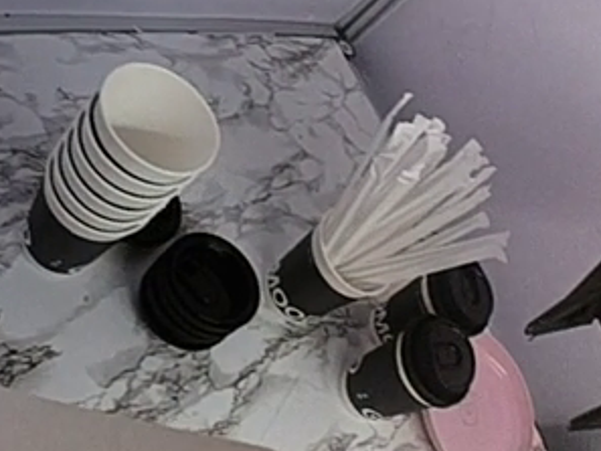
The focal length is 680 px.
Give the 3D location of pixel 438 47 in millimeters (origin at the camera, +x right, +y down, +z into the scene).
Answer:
(200, -253, 947)

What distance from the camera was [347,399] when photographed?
67.6cm

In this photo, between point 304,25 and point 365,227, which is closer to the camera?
point 365,227

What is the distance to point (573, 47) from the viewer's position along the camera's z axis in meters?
0.816

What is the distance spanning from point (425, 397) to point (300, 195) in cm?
28.2

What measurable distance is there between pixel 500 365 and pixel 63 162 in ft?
1.998

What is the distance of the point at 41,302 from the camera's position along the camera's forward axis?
522 millimetres

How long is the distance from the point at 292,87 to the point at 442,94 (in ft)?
0.778

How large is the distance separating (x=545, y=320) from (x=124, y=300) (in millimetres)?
344

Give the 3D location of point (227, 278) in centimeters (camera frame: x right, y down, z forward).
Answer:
(-6.3, 4.6, 59.4)

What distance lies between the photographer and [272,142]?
783mm

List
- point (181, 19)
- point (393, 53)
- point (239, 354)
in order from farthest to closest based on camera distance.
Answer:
1. point (393, 53)
2. point (181, 19)
3. point (239, 354)

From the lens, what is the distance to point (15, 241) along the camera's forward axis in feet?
1.743

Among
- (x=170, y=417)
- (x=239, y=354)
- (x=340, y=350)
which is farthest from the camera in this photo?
(x=340, y=350)

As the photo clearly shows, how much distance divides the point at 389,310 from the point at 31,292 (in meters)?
0.368

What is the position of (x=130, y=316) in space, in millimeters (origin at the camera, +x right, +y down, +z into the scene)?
(-144, 79, 569)

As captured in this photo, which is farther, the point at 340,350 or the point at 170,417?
the point at 340,350

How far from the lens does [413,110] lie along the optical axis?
99.3 cm

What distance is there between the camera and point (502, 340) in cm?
95.0

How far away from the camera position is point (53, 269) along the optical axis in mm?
523

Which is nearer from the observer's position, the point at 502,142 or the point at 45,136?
the point at 45,136

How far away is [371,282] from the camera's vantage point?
61.8 cm

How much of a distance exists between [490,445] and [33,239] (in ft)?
1.862
